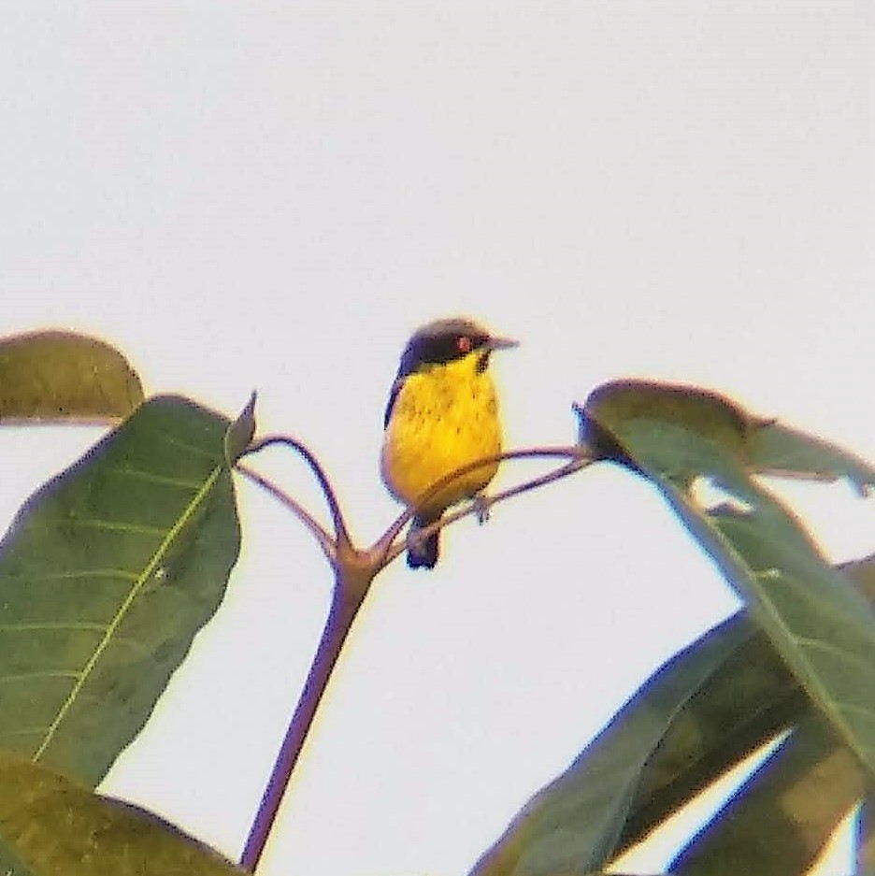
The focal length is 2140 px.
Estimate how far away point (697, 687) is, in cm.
69.7
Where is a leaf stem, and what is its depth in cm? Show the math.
Position in the image: (310, 698)
Opposite edges: (246, 869), (358, 555)
Size in the image = sqrt((358 - 246)**2 + (869 - 555)**2) = 333 px
Actual size ~ 10.3 cm
Depth = focal length * actual size / size in the image = 2140 * 10.3 / 333 = 66.2 cm
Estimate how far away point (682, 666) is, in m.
0.705
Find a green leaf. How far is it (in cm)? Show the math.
Position in the image: (715, 728)
Opposite edges: (616, 852), (775, 653)
Size in the image = sqrt((775 - 616)**2 + (852 - 653)**2) = 255 px
Actual size ~ 8.4 cm
Depth = focal length * actual size / size in the image = 2140 * 8.4 / 255 = 70.5 cm
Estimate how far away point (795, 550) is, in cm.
63.1
